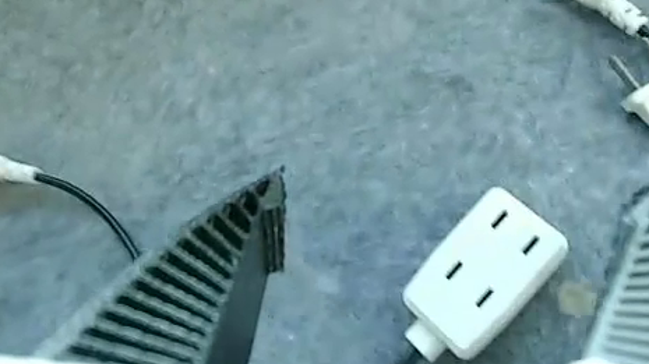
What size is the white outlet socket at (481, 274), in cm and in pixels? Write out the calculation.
Physical size ≈ 5.7 cm
Endpoints: (416, 350), (535, 213)
Apparent size = √((535 - 416)² + (350 - 213)²) = 181 px
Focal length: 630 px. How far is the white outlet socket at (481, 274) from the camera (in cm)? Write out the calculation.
Distance from the camera = focal length × physical size / apparent size = 630 × 5.7 / 181 = 19.8 cm
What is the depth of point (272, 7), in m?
0.29
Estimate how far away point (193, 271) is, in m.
0.10
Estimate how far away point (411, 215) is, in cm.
23.0
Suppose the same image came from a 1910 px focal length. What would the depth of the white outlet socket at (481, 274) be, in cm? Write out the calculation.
Distance from the camera = focal length × physical size / apparent size = 1910 × 5.7 / 181 = 60.1 cm
